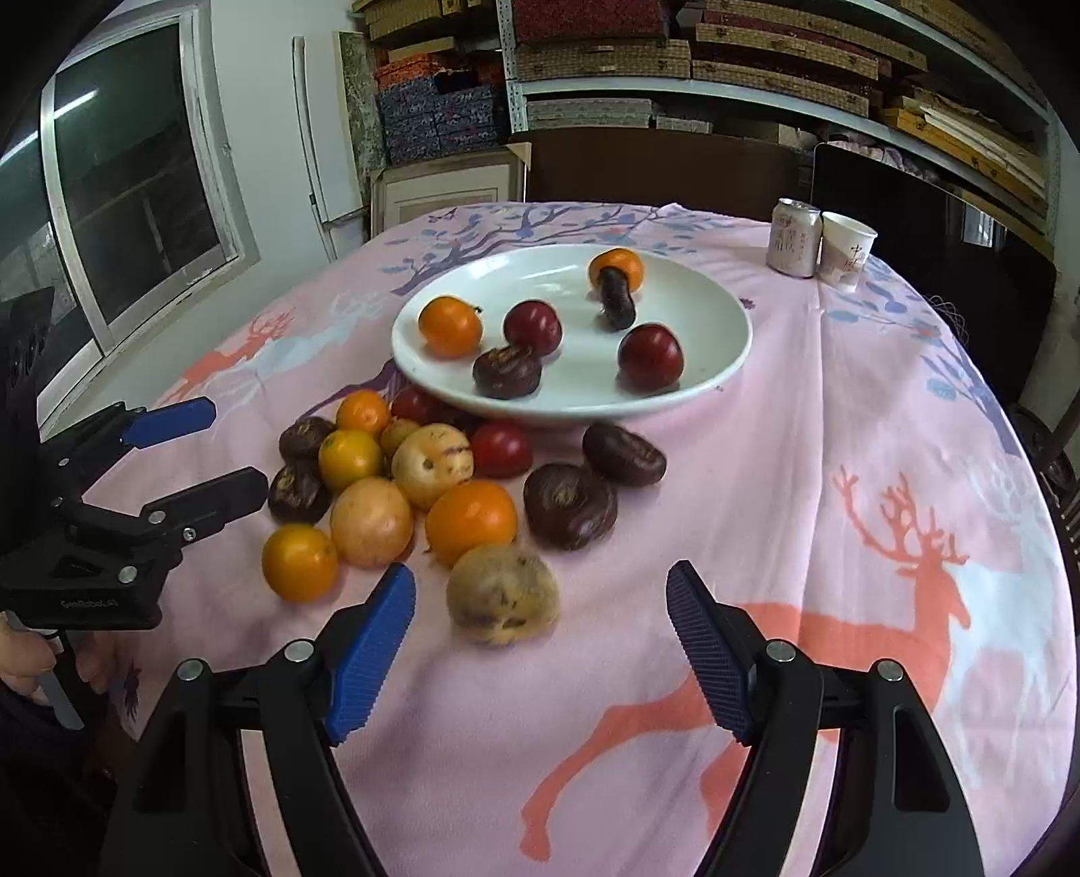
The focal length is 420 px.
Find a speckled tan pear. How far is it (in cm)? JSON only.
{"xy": [503, 594], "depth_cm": 13.6}
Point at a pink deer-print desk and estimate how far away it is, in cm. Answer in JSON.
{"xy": [844, 417], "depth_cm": 22.1}
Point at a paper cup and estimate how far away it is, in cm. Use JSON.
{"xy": [846, 251], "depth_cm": 33.3}
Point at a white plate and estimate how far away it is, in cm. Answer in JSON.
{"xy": [730, 323], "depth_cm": 26.6}
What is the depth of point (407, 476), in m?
0.190
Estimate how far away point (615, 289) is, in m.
0.278
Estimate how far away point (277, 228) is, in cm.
104.2
